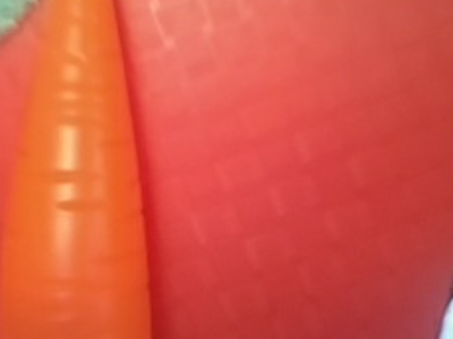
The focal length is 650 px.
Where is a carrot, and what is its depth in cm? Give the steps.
Pixel: (73, 296)
Opposite edges: (8, 203), (140, 203)
Size in pixels = 140 - 8 = 132 px
True size ~ 2.4 cm
Depth = focal length * true size / size in pixels = 650 * 2.4 / 132 = 11.8 cm
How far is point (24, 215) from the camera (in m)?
0.115
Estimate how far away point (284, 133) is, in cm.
13.0
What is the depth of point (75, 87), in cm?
11.5
